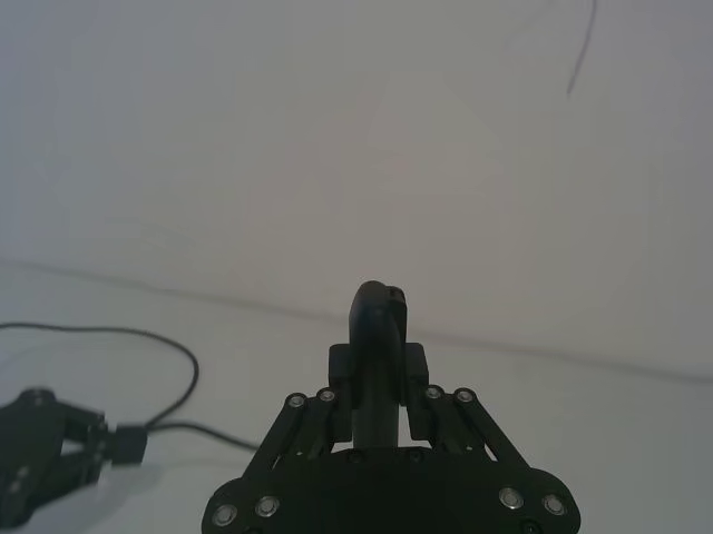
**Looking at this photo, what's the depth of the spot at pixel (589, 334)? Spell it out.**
forty-three centimetres

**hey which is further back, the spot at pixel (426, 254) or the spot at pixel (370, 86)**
the spot at pixel (426, 254)

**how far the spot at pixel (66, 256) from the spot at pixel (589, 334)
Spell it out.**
sixty-three centimetres

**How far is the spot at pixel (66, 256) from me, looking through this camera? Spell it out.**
fifty-seven centimetres

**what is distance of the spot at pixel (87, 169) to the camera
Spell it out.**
fifty-six centimetres

